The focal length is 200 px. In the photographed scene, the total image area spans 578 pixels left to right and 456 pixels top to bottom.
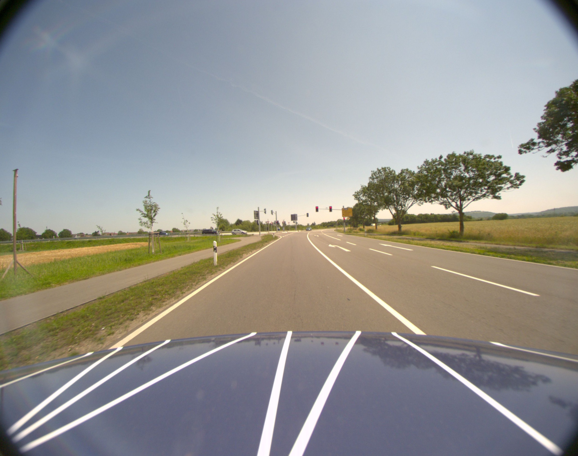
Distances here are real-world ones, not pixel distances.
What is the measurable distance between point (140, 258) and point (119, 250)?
16080 millimetres

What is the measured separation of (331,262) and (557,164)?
44.0 feet

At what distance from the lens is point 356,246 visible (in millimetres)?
16146

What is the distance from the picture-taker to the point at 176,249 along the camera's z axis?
726 inches

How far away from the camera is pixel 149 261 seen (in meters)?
12.8

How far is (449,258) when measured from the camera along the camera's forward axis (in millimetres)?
9617

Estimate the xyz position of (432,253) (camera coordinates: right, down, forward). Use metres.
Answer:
(7.89, 1.30, 11.22)

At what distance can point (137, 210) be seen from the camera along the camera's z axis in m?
15.1

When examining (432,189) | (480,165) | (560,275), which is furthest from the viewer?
(432,189)

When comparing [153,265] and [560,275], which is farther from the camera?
[153,265]

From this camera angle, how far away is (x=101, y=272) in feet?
31.9

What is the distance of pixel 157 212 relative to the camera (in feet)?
49.8

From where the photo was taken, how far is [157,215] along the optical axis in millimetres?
15280

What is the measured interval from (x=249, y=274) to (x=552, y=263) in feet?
37.8

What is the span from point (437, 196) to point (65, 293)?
27.0 m

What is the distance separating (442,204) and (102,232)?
88.0 metres

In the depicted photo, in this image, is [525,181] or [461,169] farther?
[461,169]

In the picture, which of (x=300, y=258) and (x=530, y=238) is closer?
(x=300, y=258)

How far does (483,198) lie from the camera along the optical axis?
68.8ft

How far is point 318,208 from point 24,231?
65.0 metres

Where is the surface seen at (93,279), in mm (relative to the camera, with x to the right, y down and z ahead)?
(-8221, 2066, 8505)

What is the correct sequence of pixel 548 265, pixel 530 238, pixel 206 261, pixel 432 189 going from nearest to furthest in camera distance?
pixel 548 265
pixel 206 261
pixel 530 238
pixel 432 189

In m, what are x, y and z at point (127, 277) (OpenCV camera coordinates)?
(-6.76, 1.98, 8.43)
